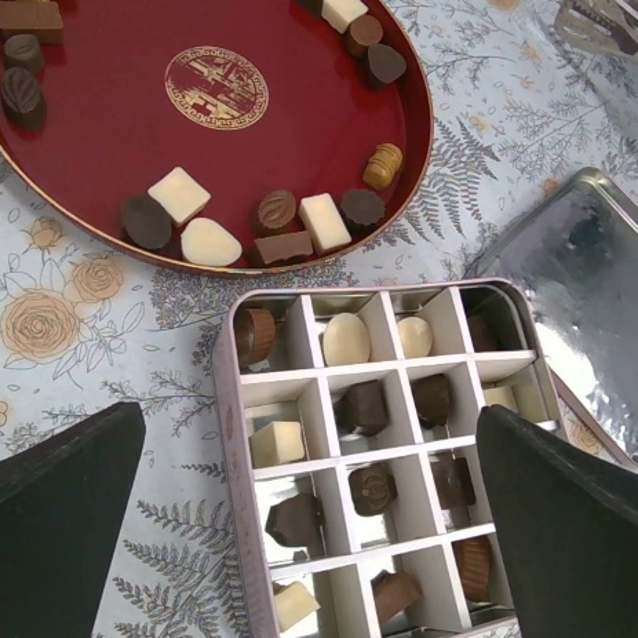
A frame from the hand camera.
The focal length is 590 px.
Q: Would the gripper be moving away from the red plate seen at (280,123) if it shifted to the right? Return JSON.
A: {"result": true}
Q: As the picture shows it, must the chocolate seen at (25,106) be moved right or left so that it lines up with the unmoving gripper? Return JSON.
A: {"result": "right"}
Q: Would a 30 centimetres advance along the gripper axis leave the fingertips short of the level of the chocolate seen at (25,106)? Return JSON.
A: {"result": false}
